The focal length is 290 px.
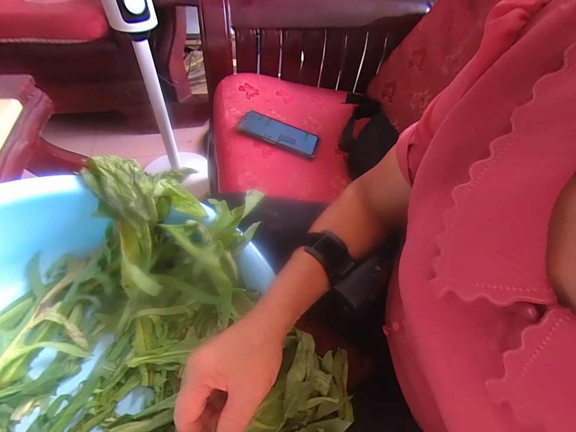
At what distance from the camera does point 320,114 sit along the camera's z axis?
0.701 meters

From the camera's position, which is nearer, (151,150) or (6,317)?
(6,317)

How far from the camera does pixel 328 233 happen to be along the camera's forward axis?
32.3 cm

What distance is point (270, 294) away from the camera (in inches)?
10.83

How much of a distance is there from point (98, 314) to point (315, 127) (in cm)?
53.2

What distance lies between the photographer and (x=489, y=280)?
188mm

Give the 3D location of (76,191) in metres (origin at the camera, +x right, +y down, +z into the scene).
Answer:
(-0.223, -0.025, 0.308)

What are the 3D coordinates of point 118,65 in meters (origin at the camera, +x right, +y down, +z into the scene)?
(-0.572, -0.509, 0.982)

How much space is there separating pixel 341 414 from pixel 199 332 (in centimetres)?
18.7

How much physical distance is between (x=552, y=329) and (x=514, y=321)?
2.4 cm

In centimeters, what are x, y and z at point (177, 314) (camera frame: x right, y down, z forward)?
(-13.8, 12.3, 36.3)

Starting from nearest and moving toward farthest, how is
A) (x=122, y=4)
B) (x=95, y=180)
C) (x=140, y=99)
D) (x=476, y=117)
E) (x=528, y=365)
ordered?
(x=528, y=365) → (x=476, y=117) → (x=95, y=180) → (x=122, y=4) → (x=140, y=99)

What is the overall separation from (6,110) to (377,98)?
2.504 feet

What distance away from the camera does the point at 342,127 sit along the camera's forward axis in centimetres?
70.2

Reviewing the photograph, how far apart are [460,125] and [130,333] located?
40.2 cm

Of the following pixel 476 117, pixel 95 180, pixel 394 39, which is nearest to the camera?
pixel 476 117

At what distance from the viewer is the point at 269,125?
587mm

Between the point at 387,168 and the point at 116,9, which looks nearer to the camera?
the point at 387,168

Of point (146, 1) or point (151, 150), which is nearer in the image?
point (146, 1)

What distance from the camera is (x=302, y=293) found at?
28.4cm

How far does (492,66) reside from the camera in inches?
7.47

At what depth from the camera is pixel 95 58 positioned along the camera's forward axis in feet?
3.122

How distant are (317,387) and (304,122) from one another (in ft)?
1.756
